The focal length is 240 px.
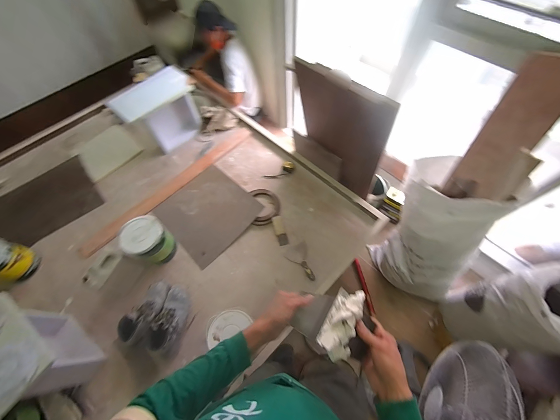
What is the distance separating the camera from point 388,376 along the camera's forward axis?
399mm

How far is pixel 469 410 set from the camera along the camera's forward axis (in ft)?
2.046

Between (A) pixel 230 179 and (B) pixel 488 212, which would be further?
(A) pixel 230 179

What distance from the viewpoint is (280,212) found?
4.395ft

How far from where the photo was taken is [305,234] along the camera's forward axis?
1.283 metres

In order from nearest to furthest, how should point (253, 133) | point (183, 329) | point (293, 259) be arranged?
point (183, 329) < point (293, 259) < point (253, 133)

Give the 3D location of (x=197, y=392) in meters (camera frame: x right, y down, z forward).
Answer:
(-0.141, 0.310, 0.402)

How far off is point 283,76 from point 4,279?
1993 millimetres

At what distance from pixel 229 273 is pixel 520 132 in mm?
1330

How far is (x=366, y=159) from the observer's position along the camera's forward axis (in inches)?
40.06

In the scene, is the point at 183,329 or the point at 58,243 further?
the point at 58,243

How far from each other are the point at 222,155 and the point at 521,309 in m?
1.613

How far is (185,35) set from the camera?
217.9cm

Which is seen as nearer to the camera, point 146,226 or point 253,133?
point 146,226

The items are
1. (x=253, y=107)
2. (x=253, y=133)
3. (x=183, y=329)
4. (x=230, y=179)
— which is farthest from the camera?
(x=253, y=107)

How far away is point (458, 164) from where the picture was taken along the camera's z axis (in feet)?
3.438

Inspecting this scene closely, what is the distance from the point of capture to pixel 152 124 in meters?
1.337

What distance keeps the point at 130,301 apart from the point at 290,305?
1077 mm

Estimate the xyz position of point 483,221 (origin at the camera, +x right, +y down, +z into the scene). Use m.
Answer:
(0.806, 0.047, 0.937)

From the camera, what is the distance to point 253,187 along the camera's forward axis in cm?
141.5

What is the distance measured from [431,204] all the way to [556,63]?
1.808ft

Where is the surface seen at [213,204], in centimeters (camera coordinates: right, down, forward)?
(-37.8, -3.2, 135.1)

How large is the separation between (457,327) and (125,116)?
2.357m
